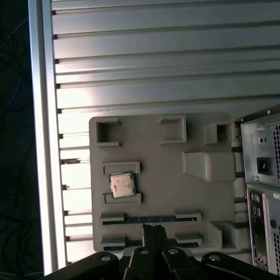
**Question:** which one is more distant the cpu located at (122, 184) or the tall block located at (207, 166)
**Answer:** cpu

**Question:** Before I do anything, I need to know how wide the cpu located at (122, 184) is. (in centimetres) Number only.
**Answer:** 3.6

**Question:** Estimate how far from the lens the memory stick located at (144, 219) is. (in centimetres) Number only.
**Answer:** 34.8

